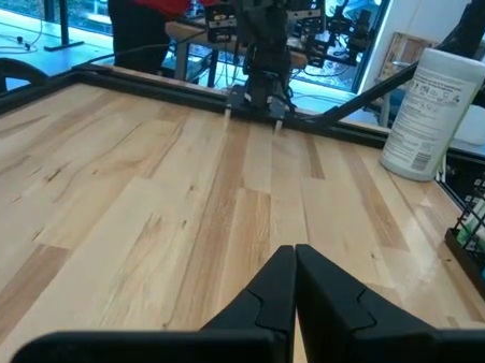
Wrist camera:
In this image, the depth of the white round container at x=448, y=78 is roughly 54.8 centimeters.
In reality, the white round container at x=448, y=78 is 10.0 centimeters wide.
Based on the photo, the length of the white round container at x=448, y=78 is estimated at 20.9 centimeters.
